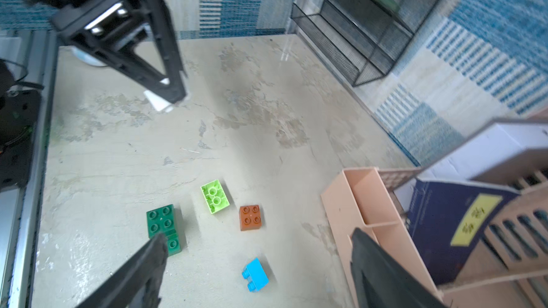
Question: how should the end effector move to reach the light blue brick at pixel (255, 275), relative to itself
Round it.
Answer: left 0 in, then down 8 in, then forward 4 in

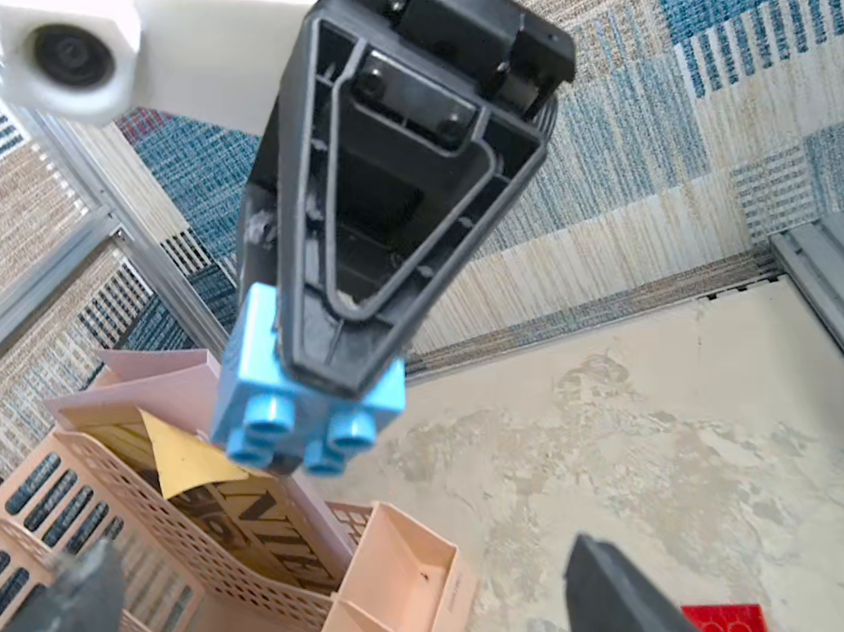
Question: how should the end effector move to reach the light blue lego brick at pixel (305, 408), relative to itself
Round it.
Answer: left 0 in, then up 0 in, then forward 1 in

